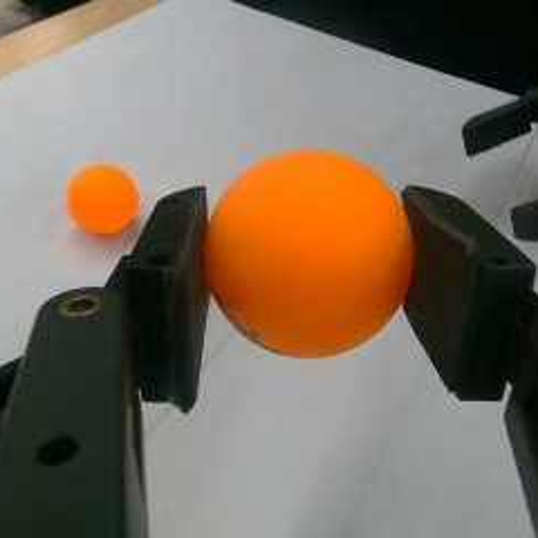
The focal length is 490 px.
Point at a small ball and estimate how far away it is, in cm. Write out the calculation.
Pixel: (101, 200)
Edges: (76, 174), (127, 225)
Apparent size = √((127 − 76)² + (225 − 174)²) = 72 px
Real size ≈ 3.8 cm
Depth = focal length × real size ÷ apparent size = 490 × 3.8 ÷ 72 = 25.9 cm
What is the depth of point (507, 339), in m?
0.084
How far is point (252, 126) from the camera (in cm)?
37.8
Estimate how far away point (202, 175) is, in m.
0.333
